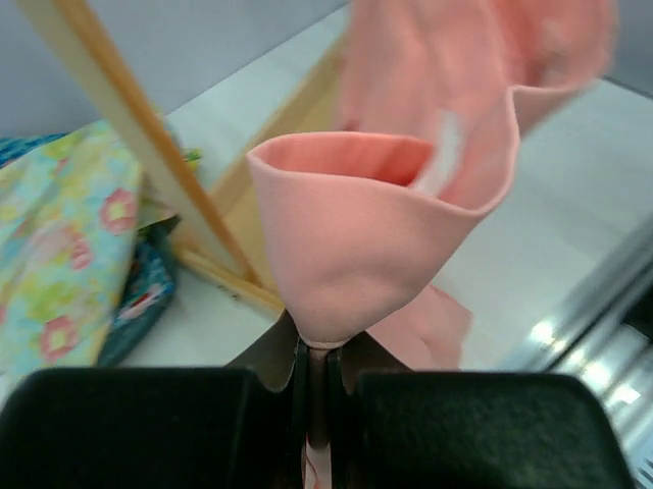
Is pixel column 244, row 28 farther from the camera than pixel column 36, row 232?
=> yep
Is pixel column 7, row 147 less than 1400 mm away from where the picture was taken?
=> yep
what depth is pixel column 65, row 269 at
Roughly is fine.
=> roughly 423 mm
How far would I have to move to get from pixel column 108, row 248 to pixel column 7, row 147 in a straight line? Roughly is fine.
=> roughly 326 mm
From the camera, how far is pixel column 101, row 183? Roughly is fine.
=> roughly 454 mm
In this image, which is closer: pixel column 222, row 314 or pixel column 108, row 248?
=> pixel column 108, row 248
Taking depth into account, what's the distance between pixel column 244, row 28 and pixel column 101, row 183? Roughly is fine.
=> roughly 458 mm
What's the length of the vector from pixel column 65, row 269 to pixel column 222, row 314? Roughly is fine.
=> roughly 185 mm
